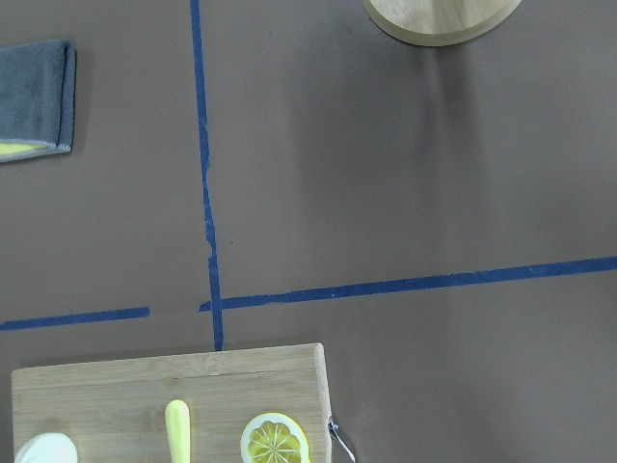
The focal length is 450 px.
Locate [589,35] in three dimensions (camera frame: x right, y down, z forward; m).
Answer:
(0.227, -0.158, 0.359)

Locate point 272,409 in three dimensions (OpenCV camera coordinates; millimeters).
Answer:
(-32, 154, 382)

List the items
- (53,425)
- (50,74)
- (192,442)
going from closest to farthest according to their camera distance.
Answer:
(192,442), (53,425), (50,74)

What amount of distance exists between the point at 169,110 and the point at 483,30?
0.30m

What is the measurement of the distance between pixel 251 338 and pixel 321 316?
7.0 cm

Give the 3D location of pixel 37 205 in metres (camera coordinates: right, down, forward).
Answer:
(-0.300, -0.027, 0.490)

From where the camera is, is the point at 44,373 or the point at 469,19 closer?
the point at 469,19

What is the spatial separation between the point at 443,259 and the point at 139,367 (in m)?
0.30

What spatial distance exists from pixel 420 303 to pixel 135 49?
1.278 feet

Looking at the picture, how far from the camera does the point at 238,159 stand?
0.43 metres

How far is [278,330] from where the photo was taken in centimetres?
40.5

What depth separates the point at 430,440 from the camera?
0.36 meters

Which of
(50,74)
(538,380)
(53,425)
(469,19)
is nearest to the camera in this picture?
(538,380)

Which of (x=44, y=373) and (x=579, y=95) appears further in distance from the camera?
(x=44, y=373)

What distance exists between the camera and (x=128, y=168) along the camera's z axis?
463 mm

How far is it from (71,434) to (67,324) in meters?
0.11

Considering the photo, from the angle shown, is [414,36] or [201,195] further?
[201,195]

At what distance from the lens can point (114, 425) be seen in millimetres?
420

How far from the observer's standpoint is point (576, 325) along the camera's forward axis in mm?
343

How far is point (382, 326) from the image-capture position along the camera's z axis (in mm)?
381

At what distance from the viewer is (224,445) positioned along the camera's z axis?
39.0 centimetres

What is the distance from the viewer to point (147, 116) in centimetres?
46.2

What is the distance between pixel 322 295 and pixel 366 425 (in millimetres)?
115
